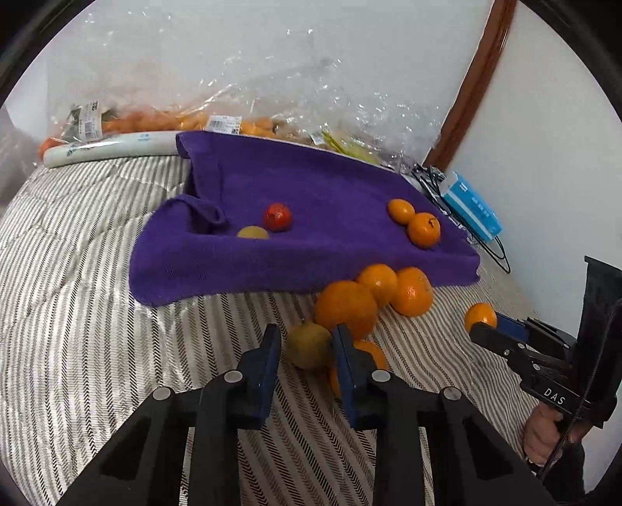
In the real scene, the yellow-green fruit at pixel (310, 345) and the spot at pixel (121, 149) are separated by 31.8 cm, point to point.
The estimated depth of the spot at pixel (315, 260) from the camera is 15.5 cm.
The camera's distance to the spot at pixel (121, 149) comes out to 20.4 cm.
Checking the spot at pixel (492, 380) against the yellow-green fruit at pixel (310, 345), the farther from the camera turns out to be the spot at pixel (492, 380).
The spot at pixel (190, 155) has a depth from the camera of 18.5 cm.
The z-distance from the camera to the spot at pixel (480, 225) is 40.7 cm.
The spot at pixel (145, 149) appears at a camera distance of 22.2 cm.
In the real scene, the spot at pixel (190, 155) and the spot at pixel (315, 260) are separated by 15.5 cm, point to point.
